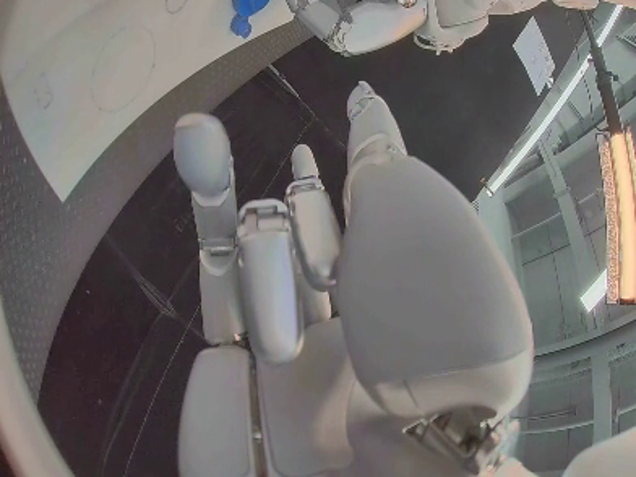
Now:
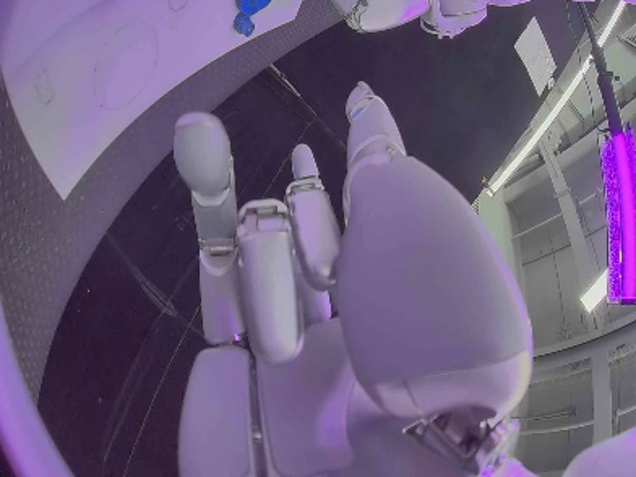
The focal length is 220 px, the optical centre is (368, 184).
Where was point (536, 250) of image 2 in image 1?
[535, 250]
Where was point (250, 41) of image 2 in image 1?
[248, 42]
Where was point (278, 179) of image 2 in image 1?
[277, 178]
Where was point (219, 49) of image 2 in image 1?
[217, 51]
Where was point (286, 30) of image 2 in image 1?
[284, 31]
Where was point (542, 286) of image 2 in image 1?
[542, 285]
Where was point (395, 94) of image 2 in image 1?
[395, 95]
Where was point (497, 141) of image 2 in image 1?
[496, 141]
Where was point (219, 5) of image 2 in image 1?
[216, 7]
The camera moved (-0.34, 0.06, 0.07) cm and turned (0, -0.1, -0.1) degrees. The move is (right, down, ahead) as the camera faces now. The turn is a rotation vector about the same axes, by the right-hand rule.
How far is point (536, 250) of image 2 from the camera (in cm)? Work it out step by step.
In image 1: (535, 250)
Lens distortion: too large to triangulate
Depth by eye ≈ 225.4 cm
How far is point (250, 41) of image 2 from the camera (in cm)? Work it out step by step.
In image 1: (248, 42)
Lens distortion: too large to triangulate
Depth by eye ≈ 27.1 cm
